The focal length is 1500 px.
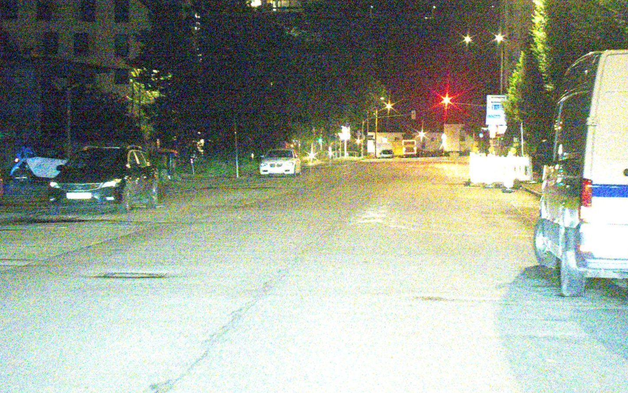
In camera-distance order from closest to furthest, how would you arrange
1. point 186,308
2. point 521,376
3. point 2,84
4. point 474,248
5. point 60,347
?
point 521,376 < point 60,347 < point 186,308 < point 474,248 < point 2,84

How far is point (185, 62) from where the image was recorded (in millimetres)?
78369

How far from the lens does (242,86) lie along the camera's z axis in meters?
79.6

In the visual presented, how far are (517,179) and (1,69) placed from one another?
1907cm

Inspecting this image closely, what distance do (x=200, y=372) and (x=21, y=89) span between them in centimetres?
5332

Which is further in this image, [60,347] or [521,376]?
[60,347]

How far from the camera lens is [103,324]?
41.6 ft

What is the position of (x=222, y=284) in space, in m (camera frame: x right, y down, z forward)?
(-1.01, 0.96, 16.55)

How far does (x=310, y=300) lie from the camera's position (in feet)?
49.0

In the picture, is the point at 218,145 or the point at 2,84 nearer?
the point at 2,84

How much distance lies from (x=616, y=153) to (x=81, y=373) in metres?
6.46

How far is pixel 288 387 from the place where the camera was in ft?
31.6

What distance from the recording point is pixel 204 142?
244 feet

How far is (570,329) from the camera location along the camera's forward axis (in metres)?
13.0

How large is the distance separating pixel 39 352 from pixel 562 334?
173 inches

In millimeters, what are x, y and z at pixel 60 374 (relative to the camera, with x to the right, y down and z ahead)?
(-1690, 1180, 10005)

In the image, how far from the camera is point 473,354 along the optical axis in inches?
445

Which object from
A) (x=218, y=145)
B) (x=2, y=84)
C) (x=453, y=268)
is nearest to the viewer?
(x=453, y=268)

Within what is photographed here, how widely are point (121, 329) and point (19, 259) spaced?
24.6 feet

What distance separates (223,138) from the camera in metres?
77.0

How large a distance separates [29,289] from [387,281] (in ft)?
13.6

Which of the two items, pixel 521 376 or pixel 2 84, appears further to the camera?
pixel 2 84

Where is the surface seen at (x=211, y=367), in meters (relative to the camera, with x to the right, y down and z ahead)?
(-0.71, 1.18, 10.41)
